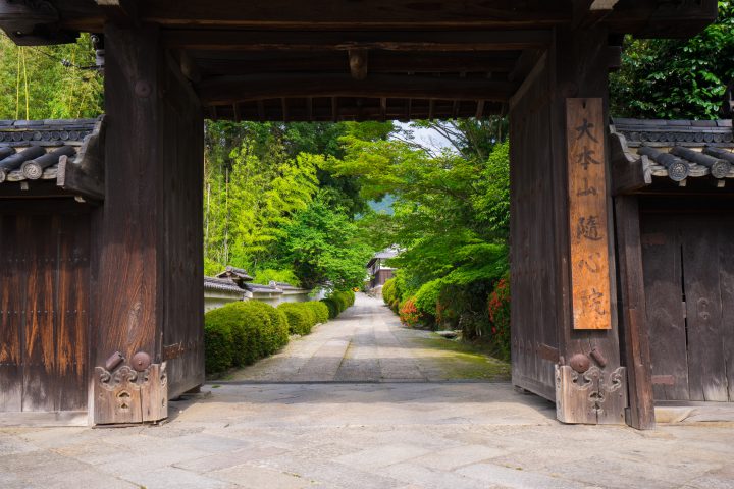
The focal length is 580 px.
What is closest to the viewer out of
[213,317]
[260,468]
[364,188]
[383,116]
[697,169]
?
[260,468]

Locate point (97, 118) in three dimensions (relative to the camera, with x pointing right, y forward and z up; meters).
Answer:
(-2.63, 5.69, 1.23)

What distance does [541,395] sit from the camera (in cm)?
615

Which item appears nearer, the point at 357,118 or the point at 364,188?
the point at 357,118

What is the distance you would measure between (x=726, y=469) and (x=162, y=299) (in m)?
4.83

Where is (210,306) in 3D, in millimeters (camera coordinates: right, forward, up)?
(-3925, 14641, -1547)

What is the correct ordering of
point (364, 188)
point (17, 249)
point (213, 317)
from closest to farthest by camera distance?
point (17, 249) → point (213, 317) → point (364, 188)

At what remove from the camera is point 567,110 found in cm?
557

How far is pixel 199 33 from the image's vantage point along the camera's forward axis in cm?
587

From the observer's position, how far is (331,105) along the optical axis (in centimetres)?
802

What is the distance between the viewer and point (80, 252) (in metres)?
5.63

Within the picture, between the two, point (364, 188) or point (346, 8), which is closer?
point (346, 8)

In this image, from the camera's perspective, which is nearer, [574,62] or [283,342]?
[574,62]

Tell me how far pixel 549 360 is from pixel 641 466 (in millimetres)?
1929

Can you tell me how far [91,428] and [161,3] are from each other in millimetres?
4003

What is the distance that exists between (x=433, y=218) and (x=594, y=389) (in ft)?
29.1

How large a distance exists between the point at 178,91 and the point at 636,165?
4810 mm

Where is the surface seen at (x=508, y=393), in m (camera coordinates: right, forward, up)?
(1.71, 7.06, -1.81)

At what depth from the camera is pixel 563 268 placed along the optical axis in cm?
554

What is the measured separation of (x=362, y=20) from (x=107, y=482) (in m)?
4.43

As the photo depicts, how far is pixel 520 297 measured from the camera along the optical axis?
720 centimetres

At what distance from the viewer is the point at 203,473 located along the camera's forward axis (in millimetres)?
3900

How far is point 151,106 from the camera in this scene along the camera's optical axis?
18.4ft
